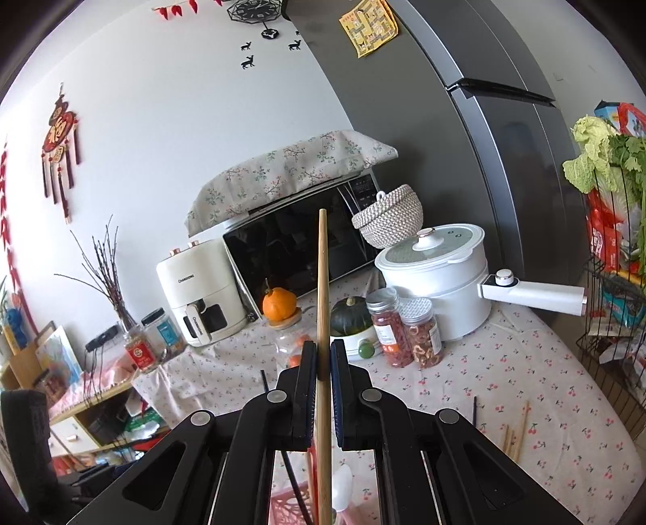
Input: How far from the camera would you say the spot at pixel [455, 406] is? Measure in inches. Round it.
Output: I'd estimate 12 in.
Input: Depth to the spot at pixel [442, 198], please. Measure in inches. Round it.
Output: I'd estimate 26 in.
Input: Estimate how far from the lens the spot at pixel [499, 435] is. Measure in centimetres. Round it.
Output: 22 cm, roughly.
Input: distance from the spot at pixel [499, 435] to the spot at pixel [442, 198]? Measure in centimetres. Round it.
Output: My estimate is 65 cm.
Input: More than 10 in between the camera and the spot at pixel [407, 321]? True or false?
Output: True.
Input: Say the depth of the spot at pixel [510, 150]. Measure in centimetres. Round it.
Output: Maybe 42 cm.
